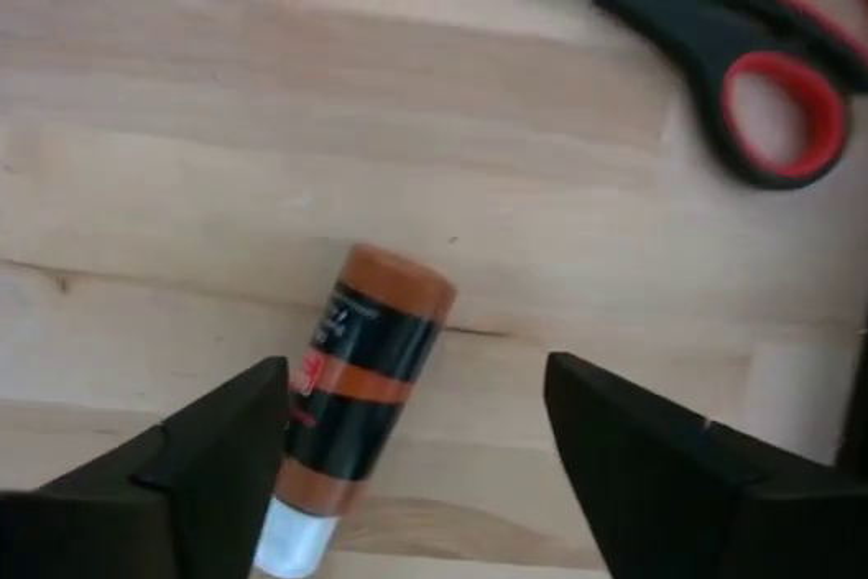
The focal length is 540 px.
Input: If the black-and-red scissors at x=799, y=51 were pushed straight away from the brown paint bottle at x=378, y=328, which way would it move from the camera's view, left or right?
Output: right
Input: After swapping the black-and-red scissors at x=799, y=51 with the brown paint bottle at x=378, y=328, is the brown paint bottle at x=378, y=328 on the left or right side of the black-and-red scissors at x=799, y=51, as seen by the camera?
Output: right
Input: Which of the brown paint bottle at x=378, y=328 or the black-and-red scissors at x=799, y=51 has the larger y coordinate if y increases downward in the image?
Output: the brown paint bottle
